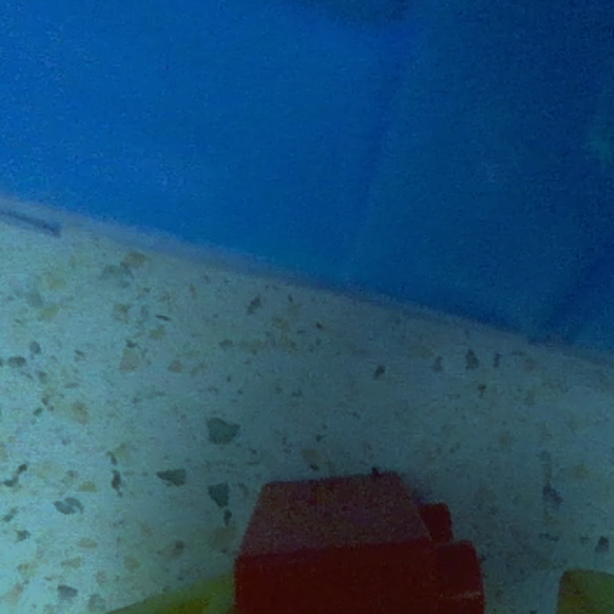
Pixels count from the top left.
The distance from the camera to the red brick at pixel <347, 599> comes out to 66 millimeters.
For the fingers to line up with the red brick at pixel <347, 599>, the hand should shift 7 millimeters left.
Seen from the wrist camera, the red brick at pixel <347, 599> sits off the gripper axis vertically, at 21 millimeters up.
